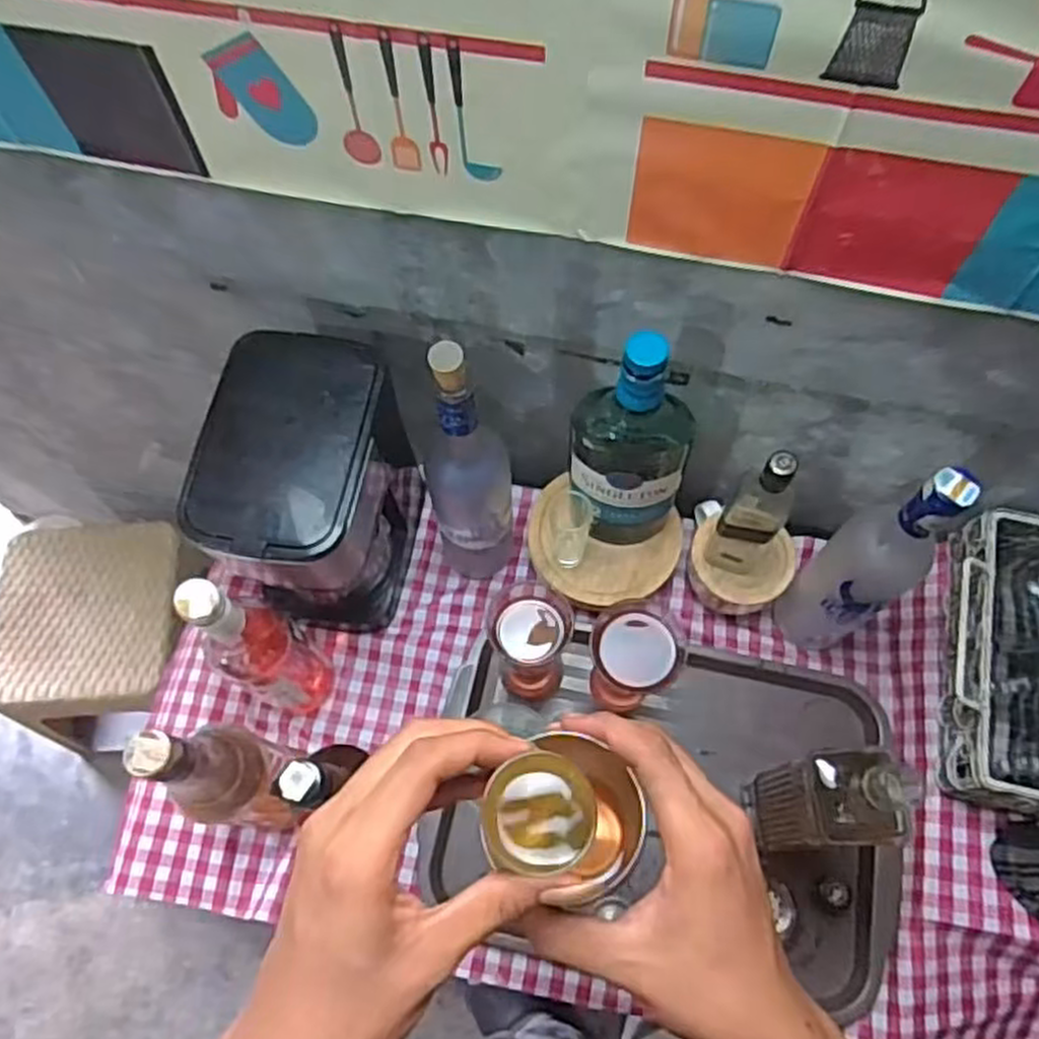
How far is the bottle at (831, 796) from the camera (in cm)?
64.1
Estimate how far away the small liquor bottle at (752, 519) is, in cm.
69.9
